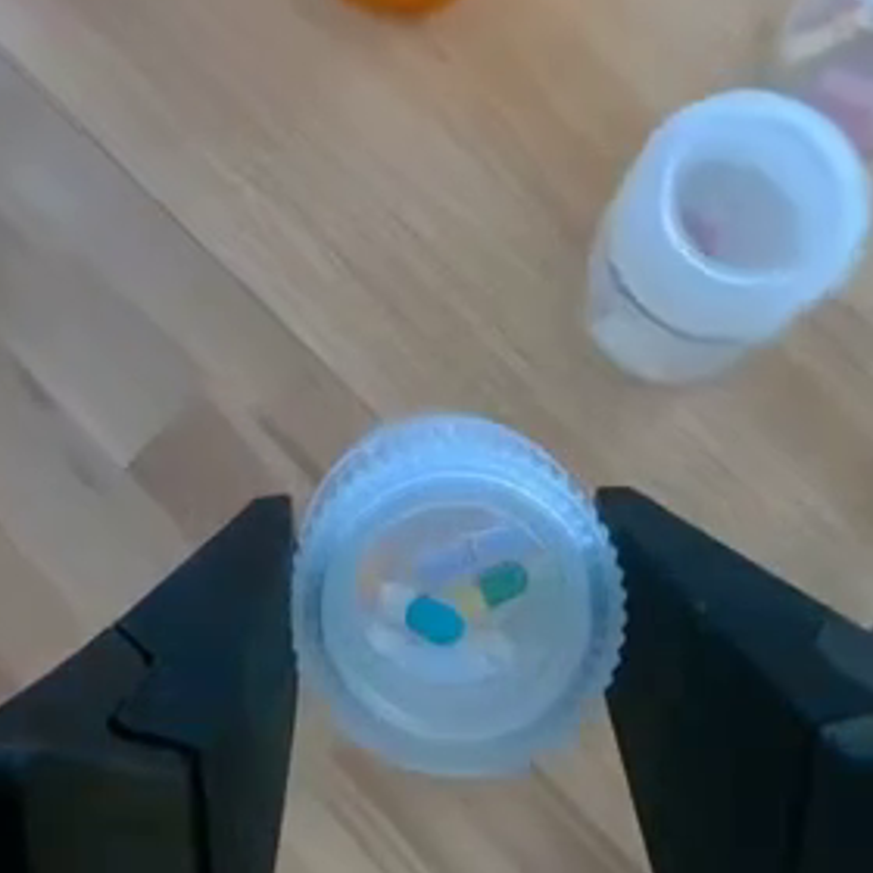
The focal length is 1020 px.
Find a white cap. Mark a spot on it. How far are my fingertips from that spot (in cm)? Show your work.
Where the fingertips would meet: pixel (448, 536), depth ≈ 10.9 cm
White cap: pixel (737, 222), depth ≈ 14.1 cm
Ahead = object depth - fingertip depth = 14.1 - 10.9 = 3.2 cm
Right of the fingertips ≈ 4.3 cm
Down from the fingertips ≈ -3.8 cm
Total distance = √(ahead² + right² + down²) = √(3.2² + 4.3² + (-3.8)²) = 6.6 cm
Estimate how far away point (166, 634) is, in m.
0.073
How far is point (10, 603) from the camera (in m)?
0.346
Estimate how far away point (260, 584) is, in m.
0.082
